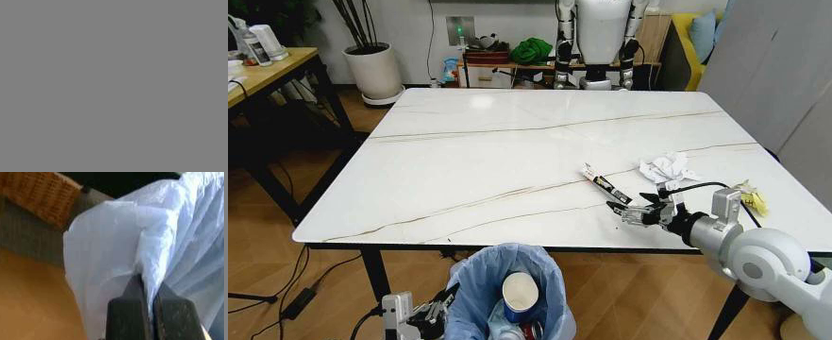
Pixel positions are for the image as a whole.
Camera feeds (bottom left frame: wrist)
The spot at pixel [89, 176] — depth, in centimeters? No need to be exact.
20
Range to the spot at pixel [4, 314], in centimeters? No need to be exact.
90
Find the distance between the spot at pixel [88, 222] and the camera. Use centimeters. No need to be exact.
15
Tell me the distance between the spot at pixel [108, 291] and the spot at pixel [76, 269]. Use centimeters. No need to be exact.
3
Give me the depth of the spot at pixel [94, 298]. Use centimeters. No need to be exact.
14
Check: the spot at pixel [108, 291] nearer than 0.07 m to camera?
no
